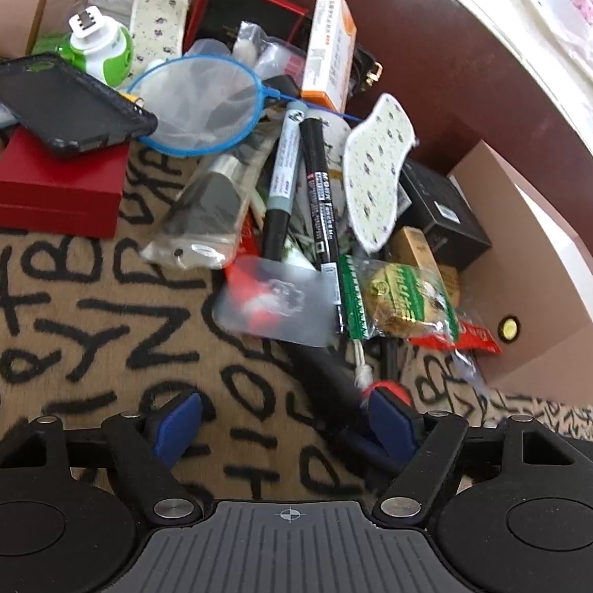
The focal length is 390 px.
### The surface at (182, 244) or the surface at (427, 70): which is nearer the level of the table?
surface at (182, 244)

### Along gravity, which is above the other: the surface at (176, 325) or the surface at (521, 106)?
surface at (521, 106)

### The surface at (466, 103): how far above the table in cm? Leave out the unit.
14.6

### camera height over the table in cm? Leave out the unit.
15.5

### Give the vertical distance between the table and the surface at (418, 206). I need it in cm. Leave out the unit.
5.3

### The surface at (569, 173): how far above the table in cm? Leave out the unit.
18.8

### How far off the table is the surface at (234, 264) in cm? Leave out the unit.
1.8

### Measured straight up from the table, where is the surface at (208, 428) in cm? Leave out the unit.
0.0

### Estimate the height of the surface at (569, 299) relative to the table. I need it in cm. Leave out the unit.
10.5

